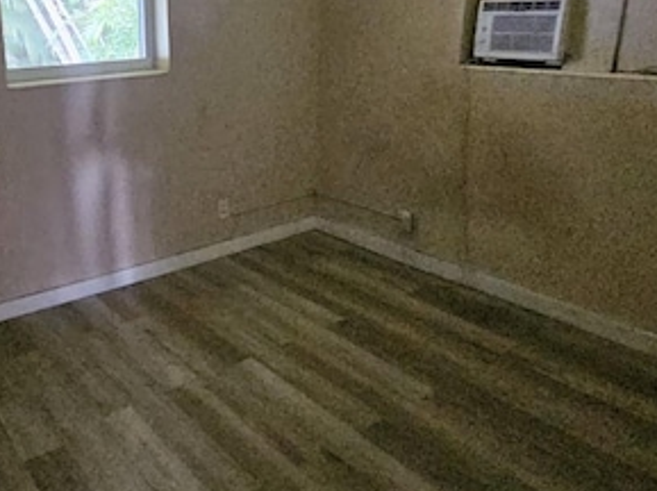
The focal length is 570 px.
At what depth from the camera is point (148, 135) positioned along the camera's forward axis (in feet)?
9.16

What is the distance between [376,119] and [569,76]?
101 cm

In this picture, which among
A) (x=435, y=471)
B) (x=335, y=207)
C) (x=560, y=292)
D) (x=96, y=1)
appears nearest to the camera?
(x=435, y=471)

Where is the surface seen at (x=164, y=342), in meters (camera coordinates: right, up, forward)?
(-0.73, -0.42, 2.47)

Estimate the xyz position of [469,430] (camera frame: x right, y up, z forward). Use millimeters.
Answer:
(415, -597, 2184)

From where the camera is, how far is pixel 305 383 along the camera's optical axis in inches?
91.3

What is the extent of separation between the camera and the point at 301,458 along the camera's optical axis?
1.95 metres

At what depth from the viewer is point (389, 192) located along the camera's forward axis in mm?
3460

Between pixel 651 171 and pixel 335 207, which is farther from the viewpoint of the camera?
pixel 335 207

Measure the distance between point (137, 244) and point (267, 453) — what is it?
1.44 metres

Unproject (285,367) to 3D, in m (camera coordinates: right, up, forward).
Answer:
(-0.21, -0.48, 2.40)

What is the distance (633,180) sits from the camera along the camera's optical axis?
2.64m

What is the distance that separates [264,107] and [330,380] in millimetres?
1696

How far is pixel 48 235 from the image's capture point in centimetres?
253

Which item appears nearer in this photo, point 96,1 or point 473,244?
point 96,1

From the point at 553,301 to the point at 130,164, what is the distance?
6.79 ft

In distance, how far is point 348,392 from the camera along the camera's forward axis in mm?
2299

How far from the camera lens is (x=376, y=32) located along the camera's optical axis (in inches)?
127

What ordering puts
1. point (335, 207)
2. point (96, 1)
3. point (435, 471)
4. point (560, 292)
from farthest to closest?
point (335, 207) → point (560, 292) → point (96, 1) → point (435, 471)

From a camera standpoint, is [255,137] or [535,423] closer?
[535,423]

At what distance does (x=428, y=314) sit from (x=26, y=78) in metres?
2.17

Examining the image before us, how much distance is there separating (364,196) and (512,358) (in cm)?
130

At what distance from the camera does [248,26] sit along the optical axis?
10.1 feet
